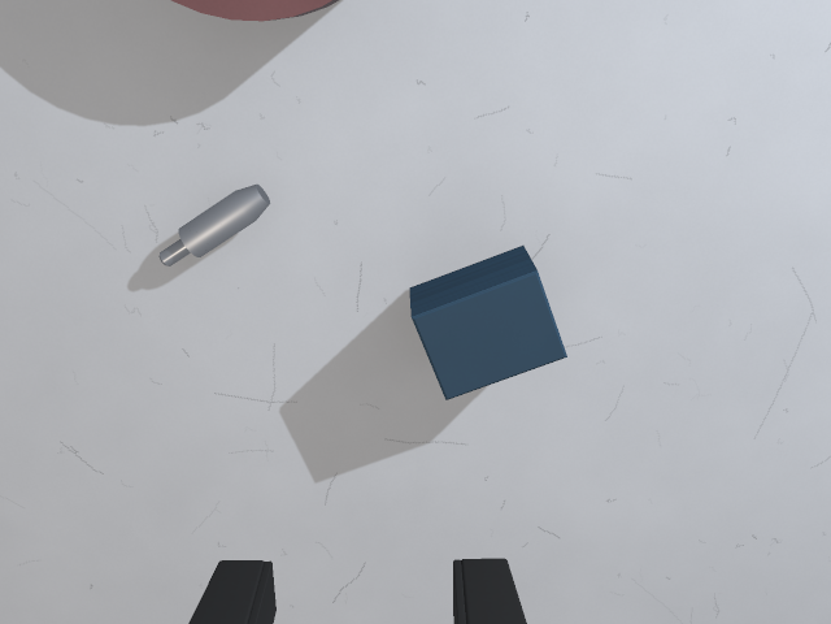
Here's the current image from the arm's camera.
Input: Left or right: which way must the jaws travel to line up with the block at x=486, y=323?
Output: right
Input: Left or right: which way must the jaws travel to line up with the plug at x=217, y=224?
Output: left
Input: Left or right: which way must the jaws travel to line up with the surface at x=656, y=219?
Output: right
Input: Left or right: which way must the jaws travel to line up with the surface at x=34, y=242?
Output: left
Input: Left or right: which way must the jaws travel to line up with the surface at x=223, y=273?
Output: left
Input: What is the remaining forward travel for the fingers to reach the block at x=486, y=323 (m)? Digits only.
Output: 0.113
